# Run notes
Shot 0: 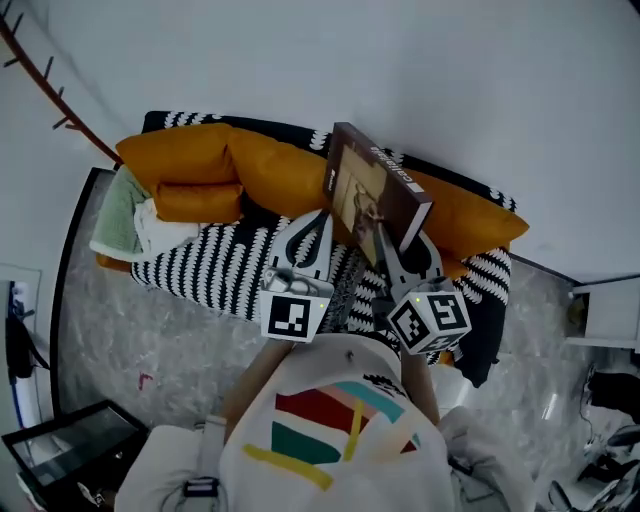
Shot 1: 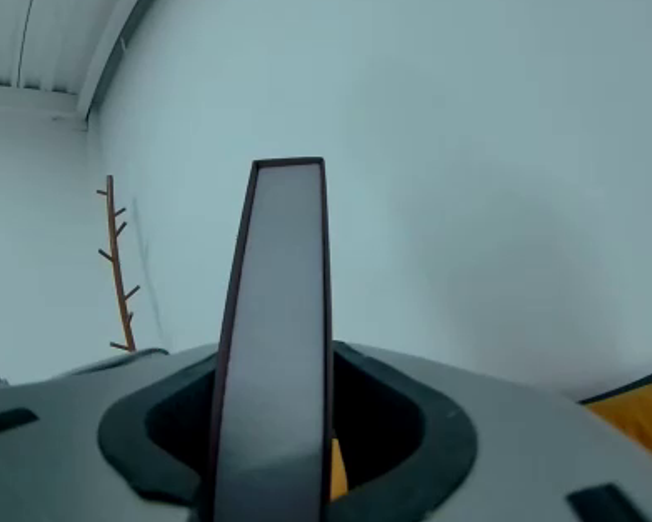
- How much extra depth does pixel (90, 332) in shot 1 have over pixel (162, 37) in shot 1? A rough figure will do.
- approximately 47 centimeters
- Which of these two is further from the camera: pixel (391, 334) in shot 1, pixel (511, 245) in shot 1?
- pixel (391, 334) in shot 1
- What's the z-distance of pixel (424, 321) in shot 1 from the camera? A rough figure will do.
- approximately 48 centimeters
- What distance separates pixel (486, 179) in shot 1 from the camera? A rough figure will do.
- approximately 38 centimeters
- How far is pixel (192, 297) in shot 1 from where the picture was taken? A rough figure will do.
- approximately 87 centimeters
